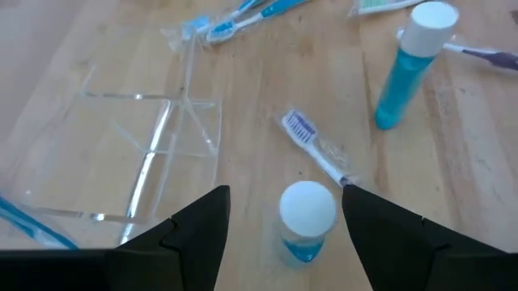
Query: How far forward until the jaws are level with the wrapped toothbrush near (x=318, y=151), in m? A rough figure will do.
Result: 0.09 metres
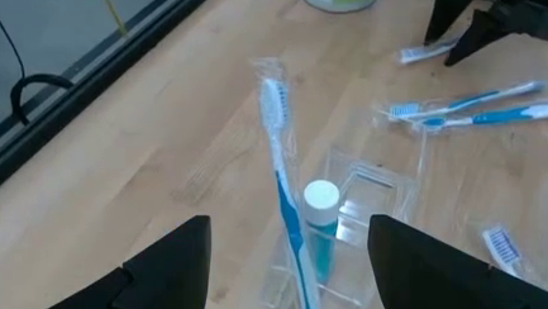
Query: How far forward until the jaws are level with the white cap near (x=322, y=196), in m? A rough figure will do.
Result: 0.14 metres
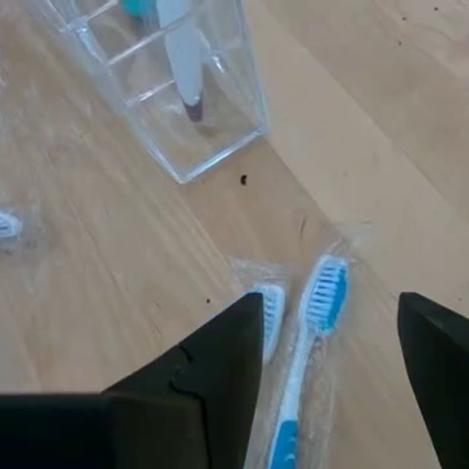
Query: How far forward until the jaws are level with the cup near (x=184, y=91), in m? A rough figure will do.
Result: 0.11 metres
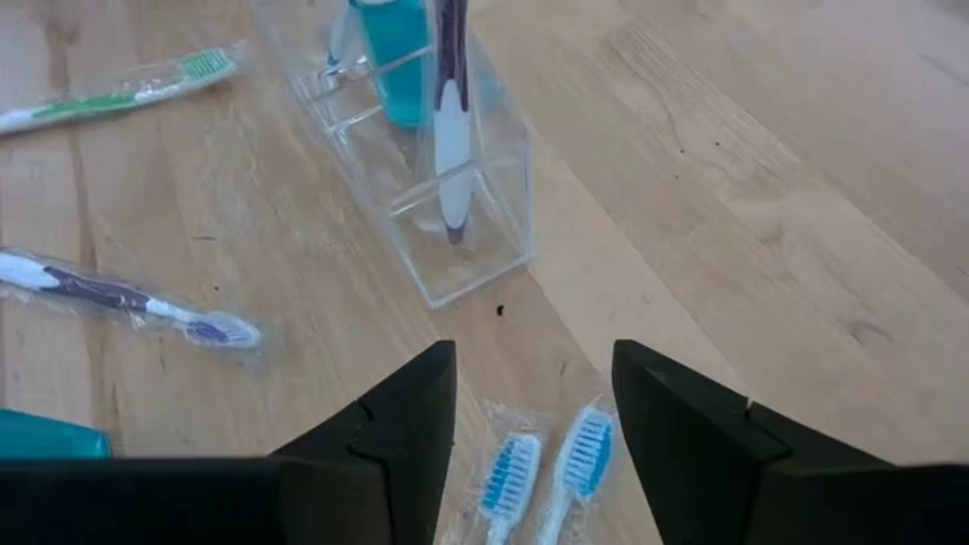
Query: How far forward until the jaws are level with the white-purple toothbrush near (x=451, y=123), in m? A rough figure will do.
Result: 0.10 metres
